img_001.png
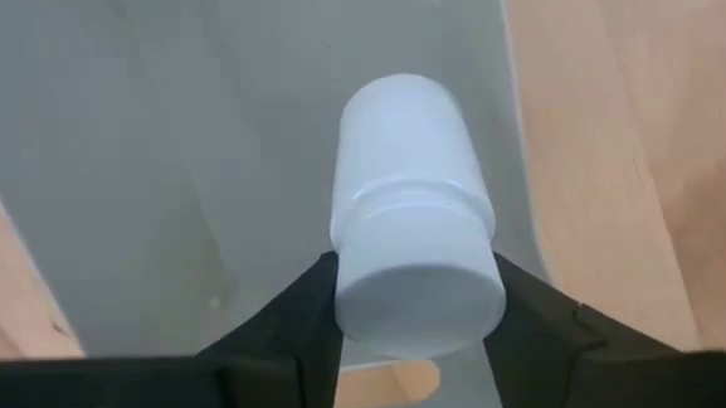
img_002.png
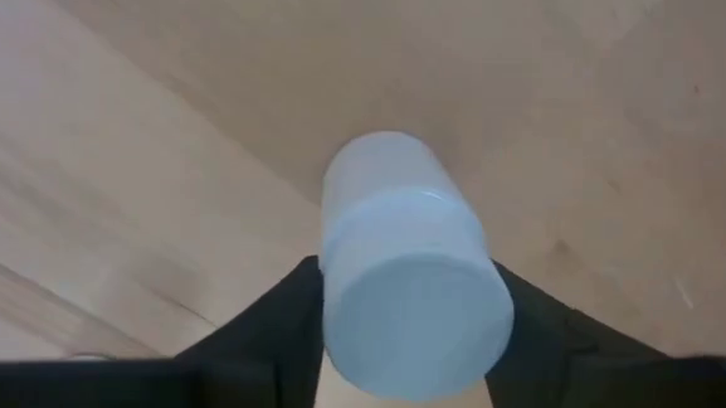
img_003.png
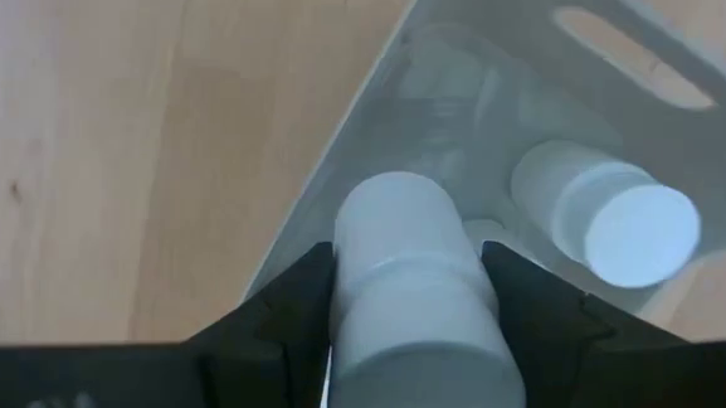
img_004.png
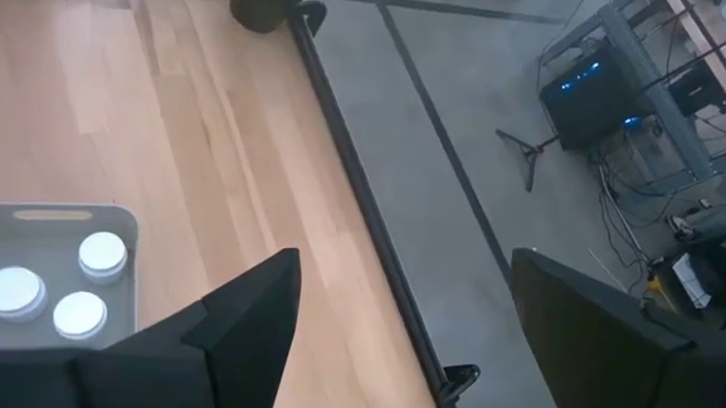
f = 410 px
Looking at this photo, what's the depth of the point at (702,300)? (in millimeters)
2504
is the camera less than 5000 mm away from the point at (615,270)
Yep.
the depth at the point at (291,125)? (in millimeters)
620
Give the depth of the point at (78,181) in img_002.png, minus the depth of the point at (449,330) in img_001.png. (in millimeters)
55
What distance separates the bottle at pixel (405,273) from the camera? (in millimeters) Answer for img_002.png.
70
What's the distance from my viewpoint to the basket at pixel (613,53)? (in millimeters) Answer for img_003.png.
183
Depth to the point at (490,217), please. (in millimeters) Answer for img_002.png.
144
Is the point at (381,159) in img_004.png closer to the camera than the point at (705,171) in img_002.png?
Nope.
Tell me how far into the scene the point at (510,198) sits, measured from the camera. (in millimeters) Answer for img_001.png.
176
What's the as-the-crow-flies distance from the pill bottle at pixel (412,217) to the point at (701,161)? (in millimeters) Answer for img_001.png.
154
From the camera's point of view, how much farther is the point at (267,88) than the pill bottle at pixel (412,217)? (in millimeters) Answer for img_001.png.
87
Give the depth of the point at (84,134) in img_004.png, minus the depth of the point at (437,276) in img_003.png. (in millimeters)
390
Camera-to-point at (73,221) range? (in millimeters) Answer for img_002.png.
141
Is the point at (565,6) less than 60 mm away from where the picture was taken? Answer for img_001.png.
Nope.
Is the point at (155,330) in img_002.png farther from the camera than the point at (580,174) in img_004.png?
Nope.
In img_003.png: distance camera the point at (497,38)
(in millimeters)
181
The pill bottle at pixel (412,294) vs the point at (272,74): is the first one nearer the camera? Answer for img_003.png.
Yep.
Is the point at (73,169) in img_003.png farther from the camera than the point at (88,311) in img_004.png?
Nope.
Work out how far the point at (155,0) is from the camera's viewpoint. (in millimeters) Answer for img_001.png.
159
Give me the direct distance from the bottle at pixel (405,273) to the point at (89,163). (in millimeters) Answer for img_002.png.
118
